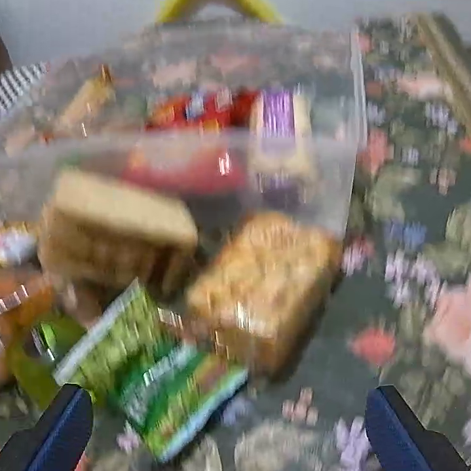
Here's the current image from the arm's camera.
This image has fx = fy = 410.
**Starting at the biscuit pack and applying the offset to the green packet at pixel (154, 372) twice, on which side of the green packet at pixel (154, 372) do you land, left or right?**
left

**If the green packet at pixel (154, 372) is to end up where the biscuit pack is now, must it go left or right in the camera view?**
right

